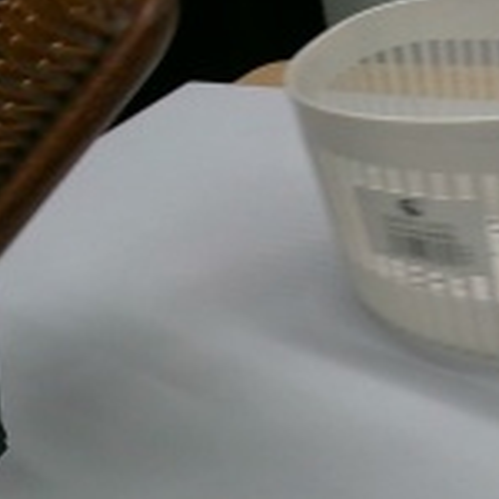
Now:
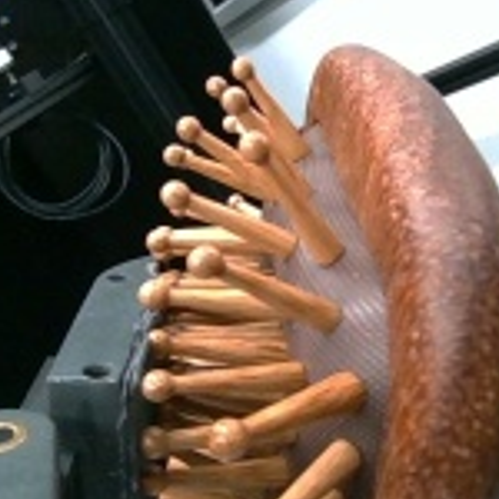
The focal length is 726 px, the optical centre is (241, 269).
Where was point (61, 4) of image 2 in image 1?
out of view
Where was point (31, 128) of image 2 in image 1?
out of view
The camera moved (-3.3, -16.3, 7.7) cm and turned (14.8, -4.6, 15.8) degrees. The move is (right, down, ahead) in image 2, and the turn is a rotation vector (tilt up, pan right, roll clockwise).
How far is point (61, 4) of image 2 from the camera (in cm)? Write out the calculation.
Match in image 1: out of view, so can't triangulate
Depth ≈ 138.5 cm
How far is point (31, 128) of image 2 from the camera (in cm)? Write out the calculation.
Match in image 1: out of view, so can't triangulate
Depth ≈ 141.5 cm
